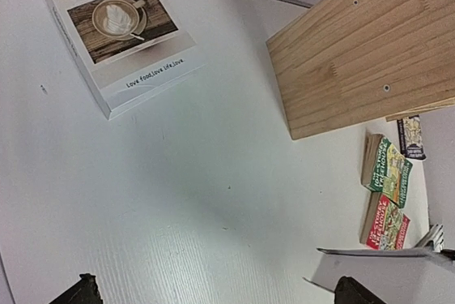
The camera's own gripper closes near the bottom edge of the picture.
Q: From the wrist cam's point of view, where is the small white book at [131, 48] relative to the gripper's aim, horizontally and vertically (cm)? Roughly is fine. Answer in a sentence.
A: You point straight at the small white book at [131, 48] after moving 12 cm to the left and 7 cm up.
Q: What distance along the pointing axis separates the jaws from the small white book at [131, 48] (cm)? Roughly is fine. Answer in a sentence.
A: The small white book at [131, 48] lies ahead of the gripper tips, along the gripper axis, by 30 cm.
